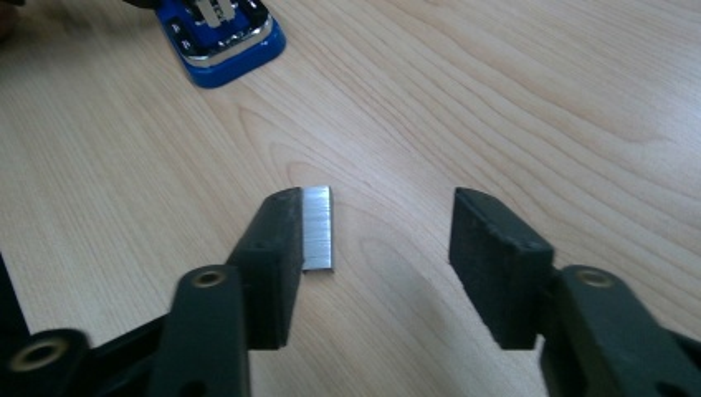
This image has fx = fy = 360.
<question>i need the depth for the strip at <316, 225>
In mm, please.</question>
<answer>146 mm</answer>
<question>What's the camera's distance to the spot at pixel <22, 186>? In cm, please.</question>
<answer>18.1 cm</answer>
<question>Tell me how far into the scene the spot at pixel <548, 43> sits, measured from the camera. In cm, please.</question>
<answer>18.8 cm</answer>
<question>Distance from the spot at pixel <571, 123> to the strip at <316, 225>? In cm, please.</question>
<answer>12.5 cm</answer>
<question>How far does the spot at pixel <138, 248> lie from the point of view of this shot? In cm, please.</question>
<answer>15.8 cm</answer>
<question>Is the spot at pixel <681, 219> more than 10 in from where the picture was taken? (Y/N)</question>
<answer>N</answer>
